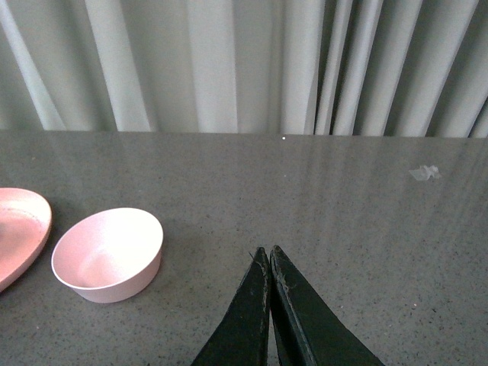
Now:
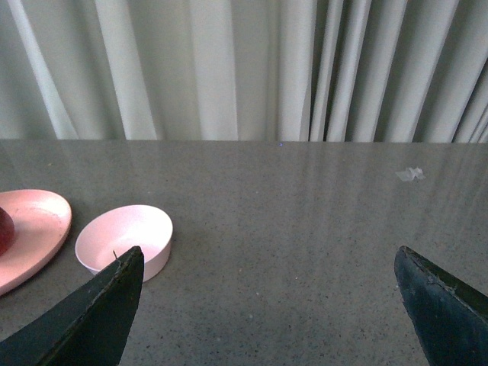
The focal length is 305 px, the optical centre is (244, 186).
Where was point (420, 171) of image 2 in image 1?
[436, 169]
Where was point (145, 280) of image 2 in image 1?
[132, 295]
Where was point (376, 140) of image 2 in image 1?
[386, 134]
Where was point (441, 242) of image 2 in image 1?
[463, 252]
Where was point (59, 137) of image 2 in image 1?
[45, 128]
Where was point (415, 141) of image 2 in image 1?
[428, 135]
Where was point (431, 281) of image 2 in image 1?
on the gripper
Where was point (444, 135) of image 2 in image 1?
[460, 129]
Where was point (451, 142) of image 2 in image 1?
[467, 137]
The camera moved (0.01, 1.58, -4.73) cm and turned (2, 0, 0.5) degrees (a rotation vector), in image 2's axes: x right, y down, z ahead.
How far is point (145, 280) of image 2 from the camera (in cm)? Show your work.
In image 1: (132, 295)
Lens distortion: small
Corrected for the turn = (132, 295) rotated by (-2, 0, -0.5) degrees = (132, 308)
Parallax in y = 308 - 280 = 28 px
Pixels from centre = 308 - 186 = 122 px
Depth = (focal length * move down - pixels from centre * move ahead) / parallax = (305 * 1.58 - 122 * (-4.73)) / 28 = (481.9 - (-577.06)) / 28 = 1058.96 / 28 = 37.8 cm
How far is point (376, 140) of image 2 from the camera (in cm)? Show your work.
In image 1: (386, 134)
Lens distortion: small
Corrected for the turn = (386, 134) rotated by (-2, 0, -0.5) degrees = (385, 144)
Parallax in x = 385 - 376 = 9 px, too small to triangulate
Estimated depth: about 72.8 cm
